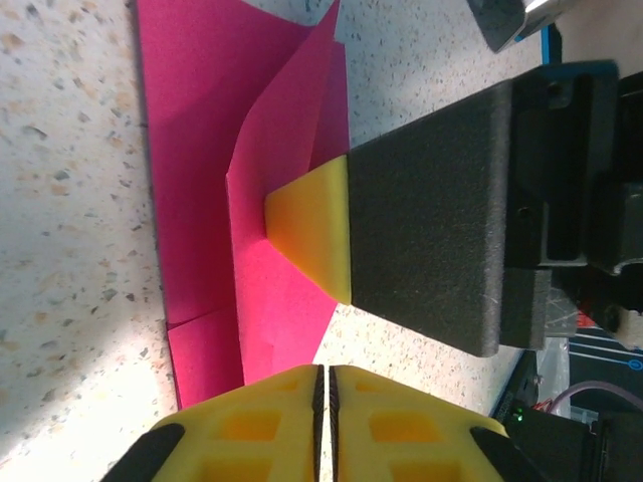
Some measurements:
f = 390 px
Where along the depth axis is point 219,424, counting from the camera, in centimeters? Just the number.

6.6

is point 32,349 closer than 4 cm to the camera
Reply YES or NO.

NO.

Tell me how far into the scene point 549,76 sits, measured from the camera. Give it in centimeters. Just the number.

8.1

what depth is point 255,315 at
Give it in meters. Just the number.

0.134

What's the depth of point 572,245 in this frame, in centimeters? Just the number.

8.8

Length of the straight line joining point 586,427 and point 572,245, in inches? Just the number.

13.0

